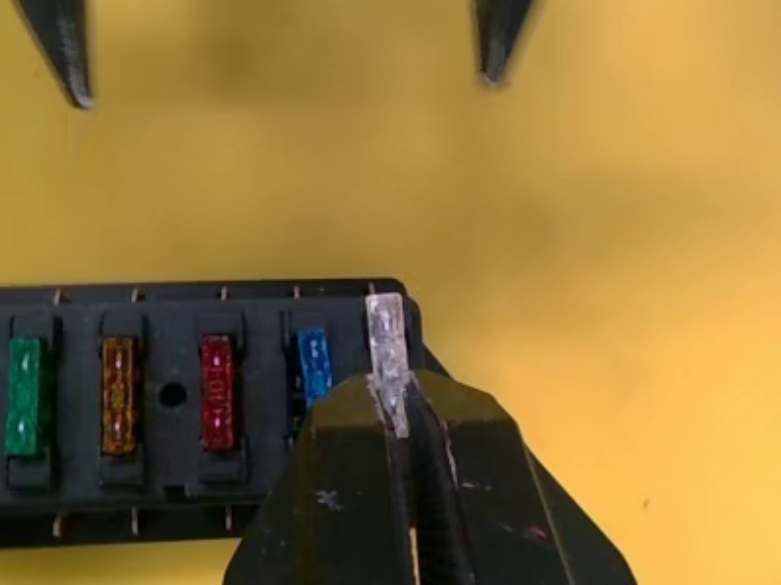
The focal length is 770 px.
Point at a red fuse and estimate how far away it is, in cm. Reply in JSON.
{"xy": [216, 348], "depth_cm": 14.0}
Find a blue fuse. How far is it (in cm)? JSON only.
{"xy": [312, 342], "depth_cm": 14.1}
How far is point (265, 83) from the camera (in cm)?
16.6
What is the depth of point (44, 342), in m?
0.137
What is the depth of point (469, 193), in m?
0.164
